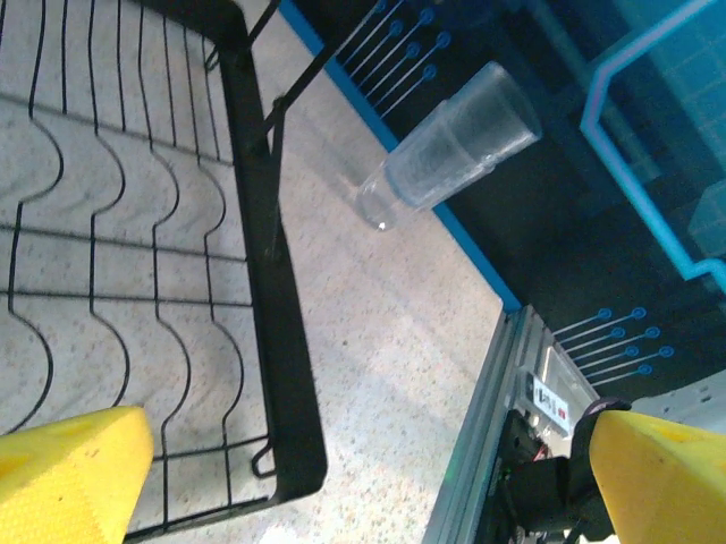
estimated depth of the point at x=560, y=356	67.7 cm.
the point at x=137, y=265 ↔ the point at x=342, y=22 distance	48.9 cm.
closer to viewer the point at x=345, y=128 vs the point at x=137, y=265	The point at x=137, y=265.
direct distance the point at x=525, y=288–the point at x=560, y=356	11.8 cm.
